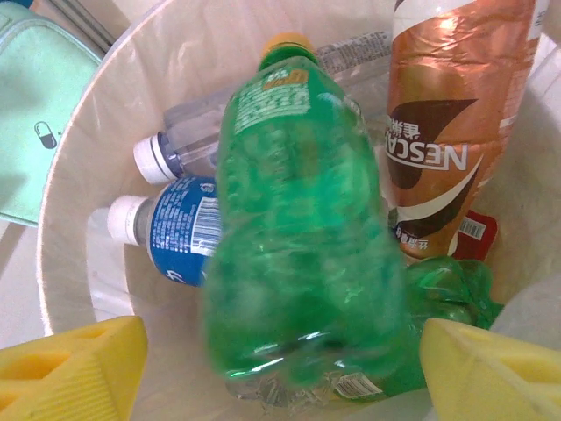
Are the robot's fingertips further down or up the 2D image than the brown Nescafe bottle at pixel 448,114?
Down.
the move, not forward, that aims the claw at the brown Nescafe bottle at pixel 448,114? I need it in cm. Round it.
7 right, 4 up
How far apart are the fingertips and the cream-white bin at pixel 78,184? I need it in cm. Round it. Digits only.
16
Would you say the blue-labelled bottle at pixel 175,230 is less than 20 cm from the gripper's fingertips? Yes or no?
Yes.
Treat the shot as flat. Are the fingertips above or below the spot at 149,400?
Above.
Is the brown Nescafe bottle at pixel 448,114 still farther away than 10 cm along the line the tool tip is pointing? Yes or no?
No.
